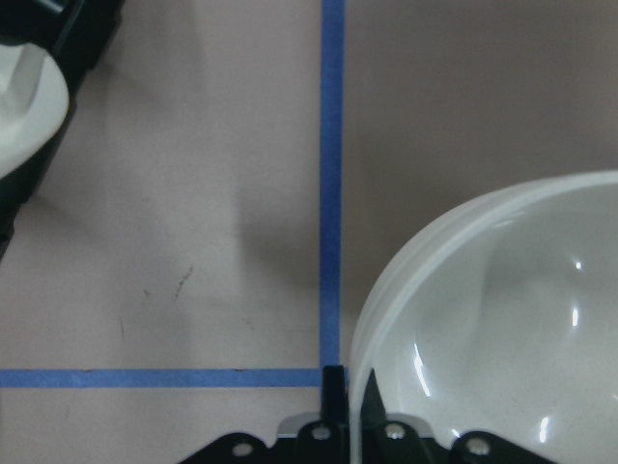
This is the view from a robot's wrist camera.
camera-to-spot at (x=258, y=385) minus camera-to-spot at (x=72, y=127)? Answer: 3.4 centimetres
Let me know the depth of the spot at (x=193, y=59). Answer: 19.4 centimetres
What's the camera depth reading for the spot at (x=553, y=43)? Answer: 19.7 centimetres
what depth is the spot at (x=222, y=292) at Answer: 22.1 centimetres
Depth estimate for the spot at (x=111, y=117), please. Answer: 19.9 centimetres
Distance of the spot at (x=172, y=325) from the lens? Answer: 22.4 centimetres
